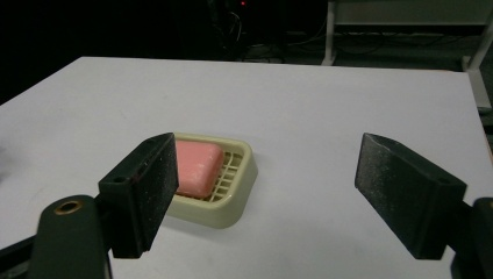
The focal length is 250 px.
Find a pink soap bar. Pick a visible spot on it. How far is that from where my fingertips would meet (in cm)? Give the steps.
Where the fingertips would meet: pixel (266, 154), depth ≈ 11.2 cm
Pink soap bar: pixel (199, 155), depth ≈ 24.7 cm
Ahead = object depth - fingertip depth = 24.7 - 11.2 = 13.5 cm
Right of the fingertips ≈ -5.4 cm
Down from the fingertips ≈ 0.9 cm
Total distance = √(ahead² + right² + down²) = √(13.5² + (-5.4)² + 0.9²) = 14.6 cm
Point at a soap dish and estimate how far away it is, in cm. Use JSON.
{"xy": [214, 212], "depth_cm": 21.8}
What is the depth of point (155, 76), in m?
0.483
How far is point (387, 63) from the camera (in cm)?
149.6
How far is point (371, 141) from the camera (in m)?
0.093
